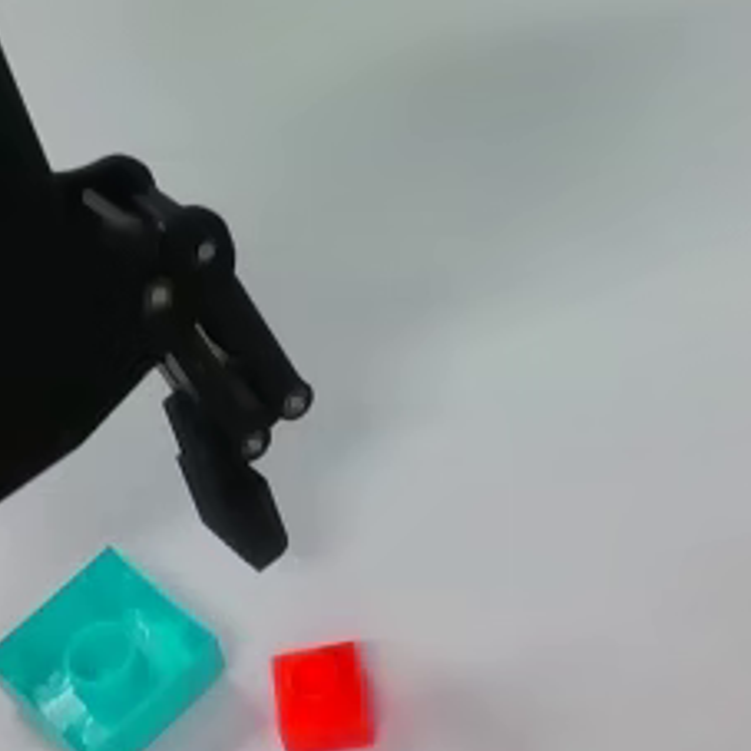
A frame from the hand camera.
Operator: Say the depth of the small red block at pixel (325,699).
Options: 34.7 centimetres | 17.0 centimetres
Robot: 34.7 centimetres
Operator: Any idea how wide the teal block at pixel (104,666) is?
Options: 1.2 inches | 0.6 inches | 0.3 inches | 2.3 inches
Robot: 1.2 inches
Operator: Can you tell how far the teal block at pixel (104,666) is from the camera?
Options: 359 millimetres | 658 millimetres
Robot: 359 millimetres
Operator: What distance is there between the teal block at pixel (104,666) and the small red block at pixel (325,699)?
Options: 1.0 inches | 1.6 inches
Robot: 1.6 inches
